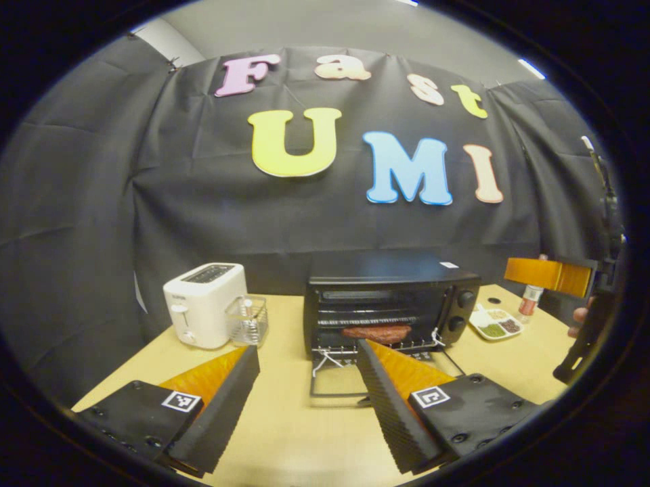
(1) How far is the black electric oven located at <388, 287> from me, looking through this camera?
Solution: 373 millimeters.
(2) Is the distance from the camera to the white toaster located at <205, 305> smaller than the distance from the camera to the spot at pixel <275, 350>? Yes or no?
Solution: Yes.
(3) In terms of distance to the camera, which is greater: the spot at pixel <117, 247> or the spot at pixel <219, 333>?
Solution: The spot at pixel <117, 247>.
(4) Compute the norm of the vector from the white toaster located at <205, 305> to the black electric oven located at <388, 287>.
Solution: 376 millimeters.
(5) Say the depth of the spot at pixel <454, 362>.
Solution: 357 millimeters.
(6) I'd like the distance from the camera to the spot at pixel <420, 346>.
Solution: 408 millimeters.
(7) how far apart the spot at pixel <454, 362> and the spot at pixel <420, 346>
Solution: 103 millimeters.
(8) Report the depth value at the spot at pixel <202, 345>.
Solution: 408 millimeters.
